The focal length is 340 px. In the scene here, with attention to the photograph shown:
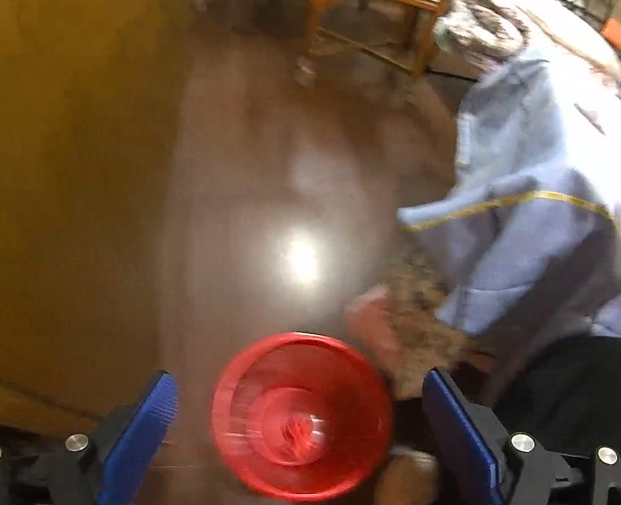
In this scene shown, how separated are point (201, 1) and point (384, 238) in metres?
1.872

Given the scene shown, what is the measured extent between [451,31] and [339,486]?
4.608 ft

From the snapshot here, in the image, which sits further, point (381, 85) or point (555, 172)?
point (381, 85)

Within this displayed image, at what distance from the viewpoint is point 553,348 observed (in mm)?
220

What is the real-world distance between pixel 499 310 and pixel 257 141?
816 millimetres

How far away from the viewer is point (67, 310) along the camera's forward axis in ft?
0.818

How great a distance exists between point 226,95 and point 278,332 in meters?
0.827

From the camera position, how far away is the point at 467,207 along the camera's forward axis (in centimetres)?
24.6

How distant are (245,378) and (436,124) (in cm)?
108.5

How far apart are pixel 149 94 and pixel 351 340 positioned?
56.9cm

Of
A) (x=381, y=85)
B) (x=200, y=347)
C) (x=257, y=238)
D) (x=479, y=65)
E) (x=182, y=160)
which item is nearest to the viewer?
(x=200, y=347)

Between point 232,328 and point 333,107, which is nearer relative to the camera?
point 232,328

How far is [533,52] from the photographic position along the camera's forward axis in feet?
1.415

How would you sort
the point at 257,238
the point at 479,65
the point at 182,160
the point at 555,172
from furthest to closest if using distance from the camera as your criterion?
the point at 479,65, the point at 182,160, the point at 257,238, the point at 555,172

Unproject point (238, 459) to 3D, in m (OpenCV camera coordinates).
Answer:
(-0.081, 0.233, 0.322)

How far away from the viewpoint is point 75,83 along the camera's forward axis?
0.232m

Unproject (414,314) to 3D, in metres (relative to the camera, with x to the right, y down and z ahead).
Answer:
(0.104, 0.060, 0.321)

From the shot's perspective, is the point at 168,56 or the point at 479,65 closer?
the point at 168,56

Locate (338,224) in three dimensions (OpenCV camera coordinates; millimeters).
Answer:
(63, -64, 772)

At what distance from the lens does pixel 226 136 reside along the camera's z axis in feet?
2.954

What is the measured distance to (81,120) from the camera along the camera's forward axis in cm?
25.7

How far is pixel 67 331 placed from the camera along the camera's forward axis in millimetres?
246

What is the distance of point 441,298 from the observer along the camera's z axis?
28.4 cm
